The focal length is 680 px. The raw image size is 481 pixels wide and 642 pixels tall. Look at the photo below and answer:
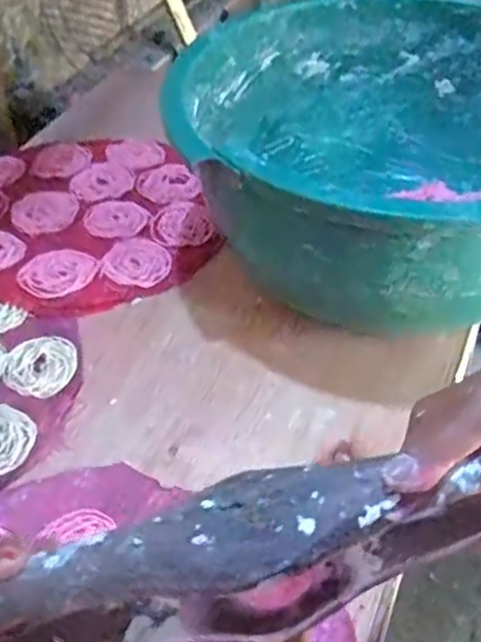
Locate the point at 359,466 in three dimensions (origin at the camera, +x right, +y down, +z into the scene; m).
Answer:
(0.058, 0.071, 0.321)

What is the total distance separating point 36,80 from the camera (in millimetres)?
1278

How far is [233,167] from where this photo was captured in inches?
22.60

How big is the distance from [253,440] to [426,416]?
0.277 m

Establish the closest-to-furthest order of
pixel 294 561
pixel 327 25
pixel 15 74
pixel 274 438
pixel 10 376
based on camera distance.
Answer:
pixel 294 561, pixel 274 438, pixel 10 376, pixel 327 25, pixel 15 74

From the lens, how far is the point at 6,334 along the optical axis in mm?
720

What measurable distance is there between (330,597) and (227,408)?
31.7 cm

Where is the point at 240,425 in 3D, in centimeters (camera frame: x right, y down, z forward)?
(0.1, 9.8, 62.5)

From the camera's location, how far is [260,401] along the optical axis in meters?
0.642

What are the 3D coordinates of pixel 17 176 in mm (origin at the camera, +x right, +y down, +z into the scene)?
(-281, -178, 927)

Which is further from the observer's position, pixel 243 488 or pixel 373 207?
pixel 373 207

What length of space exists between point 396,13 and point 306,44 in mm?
113

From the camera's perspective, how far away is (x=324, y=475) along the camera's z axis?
32.3cm

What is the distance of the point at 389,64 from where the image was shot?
0.875 meters

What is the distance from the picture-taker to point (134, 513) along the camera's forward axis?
1.846ft

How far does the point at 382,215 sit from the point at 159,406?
27.1 centimetres

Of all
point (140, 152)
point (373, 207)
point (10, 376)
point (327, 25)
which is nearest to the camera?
point (373, 207)

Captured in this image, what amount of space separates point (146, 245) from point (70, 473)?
0.318 m

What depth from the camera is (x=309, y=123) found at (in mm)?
892

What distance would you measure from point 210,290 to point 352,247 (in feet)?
0.731

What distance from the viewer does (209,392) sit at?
25.76 inches

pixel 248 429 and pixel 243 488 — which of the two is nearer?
pixel 243 488

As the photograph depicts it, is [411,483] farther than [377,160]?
No
